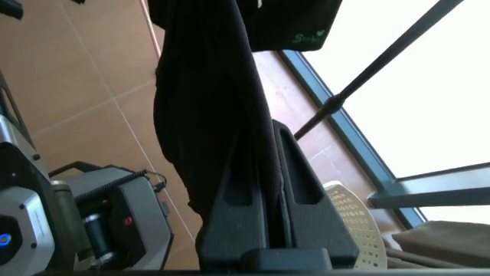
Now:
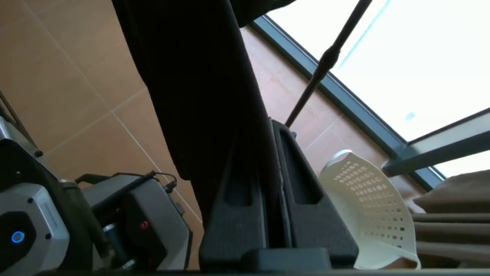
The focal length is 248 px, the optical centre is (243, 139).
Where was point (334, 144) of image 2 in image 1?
[325, 167]
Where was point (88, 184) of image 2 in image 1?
[79, 171]
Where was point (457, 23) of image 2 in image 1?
[463, 76]
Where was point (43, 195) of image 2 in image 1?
[34, 202]
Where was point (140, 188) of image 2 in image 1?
[129, 185]
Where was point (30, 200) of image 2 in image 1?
[21, 206]
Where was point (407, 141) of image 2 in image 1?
[397, 177]
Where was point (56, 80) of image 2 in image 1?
[63, 58]
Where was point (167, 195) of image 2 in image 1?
[154, 194]
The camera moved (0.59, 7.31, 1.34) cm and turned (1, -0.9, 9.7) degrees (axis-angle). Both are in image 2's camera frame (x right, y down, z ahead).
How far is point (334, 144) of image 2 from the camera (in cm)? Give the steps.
Match in image 1: (325, 167)
Lens distortion: small
Without the rotation = (325, 167) rotated by (-1, 0.9, -9.7) degrees = (333, 157)
Disparity in y = 157 − 144 = 13 px
Pixels from centre = 157 − 139 = 18 px
Depth = (focal length × move down − pixels from centre × move ahead) ÷ disparity = (248 × 7.31 − 18 × 1.34) ÷ 13 = (1812.88 − 24.12) ÷ 13 = 1788.76 ÷ 13 = 137.6 cm
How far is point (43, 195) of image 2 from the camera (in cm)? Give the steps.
Match in image 1: (34, 202)
Lens distortion: small
Without the rotation = (34, 202) rotated by (-1, 0.9, -9.7) degrees = (53, 240)
Disparity in y = 240 − 195 = 45 px
Pixels from centre = 240 − 139 = 101 px
Depth = (focal length × move down − pixels from centre × move ahead) ÷ disparity = (248 × 7.31 − 101 × 1.34) ÷ 45 = (1812.88 − 135.34) ÷ 45 = 1677.54 ÷ 45 = 37.3 cm
